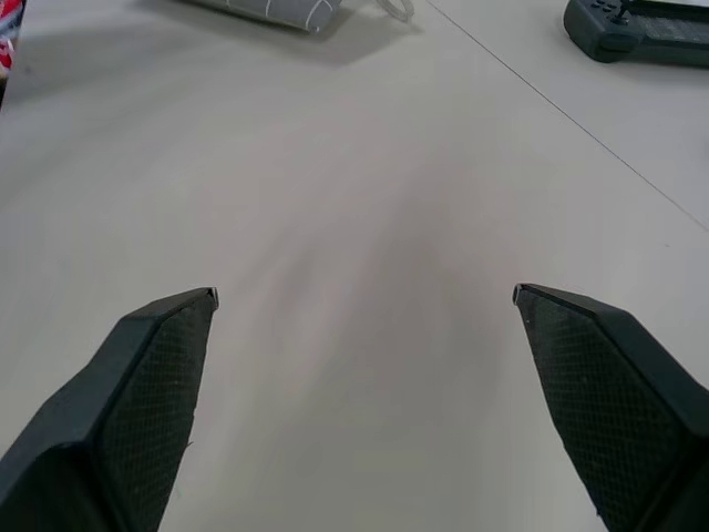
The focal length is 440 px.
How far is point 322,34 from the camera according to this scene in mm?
400

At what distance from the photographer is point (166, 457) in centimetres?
7.1

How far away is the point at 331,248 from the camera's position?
231 mm

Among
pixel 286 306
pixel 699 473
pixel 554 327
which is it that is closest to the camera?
pixel 699 473

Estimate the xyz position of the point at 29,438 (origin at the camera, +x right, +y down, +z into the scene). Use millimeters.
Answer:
(-40, 22, 55)

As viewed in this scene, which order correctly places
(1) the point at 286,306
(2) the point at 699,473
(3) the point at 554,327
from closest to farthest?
(2) the point at 699,473 → (3) the point at 554,327 → (1) the point at 286,306

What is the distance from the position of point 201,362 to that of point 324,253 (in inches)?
5.50

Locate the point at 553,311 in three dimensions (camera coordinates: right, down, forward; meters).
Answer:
(0.041, 0.009, 0.086)

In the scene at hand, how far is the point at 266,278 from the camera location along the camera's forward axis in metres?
0.214

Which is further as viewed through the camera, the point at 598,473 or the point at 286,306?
the point at 286,306

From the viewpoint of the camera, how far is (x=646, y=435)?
0.199 feet

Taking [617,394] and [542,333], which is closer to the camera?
[617,394]

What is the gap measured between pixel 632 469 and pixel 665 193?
1.006 ft

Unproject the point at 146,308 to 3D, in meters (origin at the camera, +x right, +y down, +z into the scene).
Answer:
(-0.038, 0.008, 0.083)

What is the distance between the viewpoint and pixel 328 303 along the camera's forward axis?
20.7 centimetres

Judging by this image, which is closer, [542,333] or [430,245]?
[542,333]

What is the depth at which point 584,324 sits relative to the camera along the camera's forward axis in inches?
2.94

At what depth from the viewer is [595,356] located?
0.235 ft

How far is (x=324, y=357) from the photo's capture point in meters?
0.186

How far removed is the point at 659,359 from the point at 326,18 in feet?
1.225

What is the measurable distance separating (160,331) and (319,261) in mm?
154

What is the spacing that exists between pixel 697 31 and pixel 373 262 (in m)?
0.476
